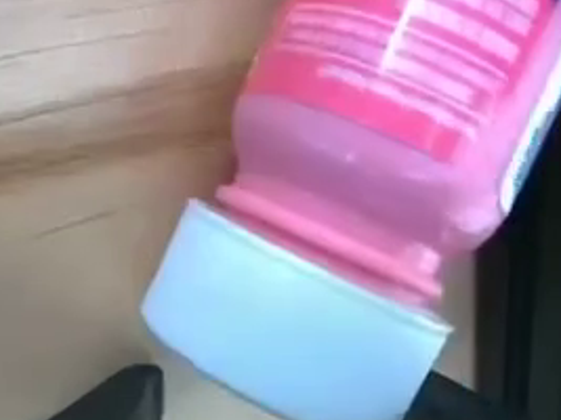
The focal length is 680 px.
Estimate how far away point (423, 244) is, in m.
0.082
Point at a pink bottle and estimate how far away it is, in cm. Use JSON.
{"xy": [408, 66], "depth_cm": 7.6}
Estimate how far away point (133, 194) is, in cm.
9.9
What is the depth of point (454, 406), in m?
0.087
